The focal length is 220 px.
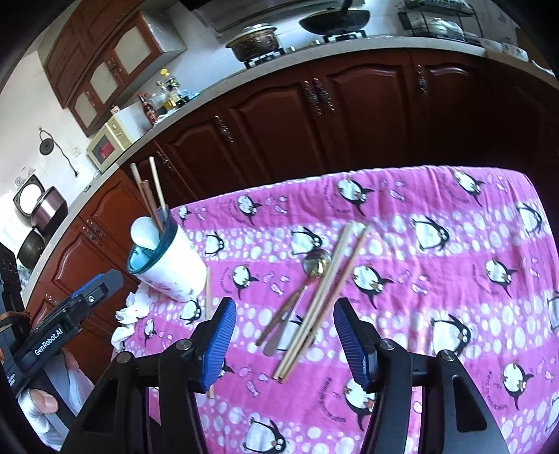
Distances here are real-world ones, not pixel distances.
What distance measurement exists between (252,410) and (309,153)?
904 millimetres

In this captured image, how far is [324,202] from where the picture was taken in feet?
1.063

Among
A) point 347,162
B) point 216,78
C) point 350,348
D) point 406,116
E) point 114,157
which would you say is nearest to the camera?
point 350,348

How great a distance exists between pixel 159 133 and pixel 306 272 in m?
1.020

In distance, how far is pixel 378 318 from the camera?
21.8 centimetres

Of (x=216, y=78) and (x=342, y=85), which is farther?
(x=216, y=78)

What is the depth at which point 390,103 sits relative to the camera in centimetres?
60.3

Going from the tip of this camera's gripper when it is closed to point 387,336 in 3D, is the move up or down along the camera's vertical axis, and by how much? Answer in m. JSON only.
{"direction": "down", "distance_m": 0.059}

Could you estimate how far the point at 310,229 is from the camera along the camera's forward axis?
1.105ft

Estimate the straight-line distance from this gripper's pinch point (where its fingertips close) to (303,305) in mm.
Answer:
146

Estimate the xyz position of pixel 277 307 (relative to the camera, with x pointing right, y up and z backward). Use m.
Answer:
(-0.005, -0.079, -0.281)

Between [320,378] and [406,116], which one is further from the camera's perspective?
[406,116]

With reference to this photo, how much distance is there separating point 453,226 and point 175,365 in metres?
0.332

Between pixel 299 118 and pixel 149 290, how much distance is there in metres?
0.779

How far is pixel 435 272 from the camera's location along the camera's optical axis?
21.8 cm

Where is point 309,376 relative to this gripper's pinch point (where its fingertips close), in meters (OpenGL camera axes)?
(0.029, -0.104, -0.078)

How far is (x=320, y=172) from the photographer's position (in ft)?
3.041

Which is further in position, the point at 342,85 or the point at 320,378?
the point at 342,85

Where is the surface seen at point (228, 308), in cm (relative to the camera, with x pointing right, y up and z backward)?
(-2.7, -3.1, -10.5)

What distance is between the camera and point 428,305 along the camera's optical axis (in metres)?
0.198

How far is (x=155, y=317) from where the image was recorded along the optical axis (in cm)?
35.7

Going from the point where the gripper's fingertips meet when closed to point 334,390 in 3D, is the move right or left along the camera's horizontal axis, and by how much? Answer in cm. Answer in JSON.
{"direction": "right", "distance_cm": 5.4}

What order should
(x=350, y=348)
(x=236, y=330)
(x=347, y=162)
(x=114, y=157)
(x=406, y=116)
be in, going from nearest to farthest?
(x=350, y=348) → (x=236, y=330) → (x=406, y=116) → (x=347, y=162) → (x=114, y=157)

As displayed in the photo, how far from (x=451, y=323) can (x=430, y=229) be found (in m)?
0.134

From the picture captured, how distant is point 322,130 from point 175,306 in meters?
0.795

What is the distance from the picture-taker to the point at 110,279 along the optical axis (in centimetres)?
13.9

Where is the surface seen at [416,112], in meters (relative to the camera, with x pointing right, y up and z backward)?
(0.526, 0.531, -0.591)
